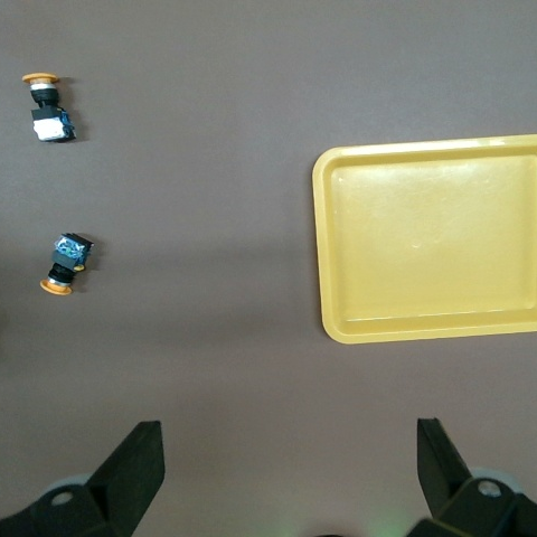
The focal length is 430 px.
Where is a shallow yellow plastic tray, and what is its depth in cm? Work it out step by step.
Location: (442, 235)
Edges: (439, 141), (452, 336)
Size in pixels = √((452 - 439)² + (336 - 141)²) = 195 px
Real size ≈ 26.3 cm
Depth = focal length × real size / size in pixels = 430 × 26.3 / 195 = 58.0 cm
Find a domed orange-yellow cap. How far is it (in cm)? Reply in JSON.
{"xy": [56, 290], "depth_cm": 58.2}
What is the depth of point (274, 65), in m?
0.553
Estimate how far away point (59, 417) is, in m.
0.650
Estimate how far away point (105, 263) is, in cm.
60.4
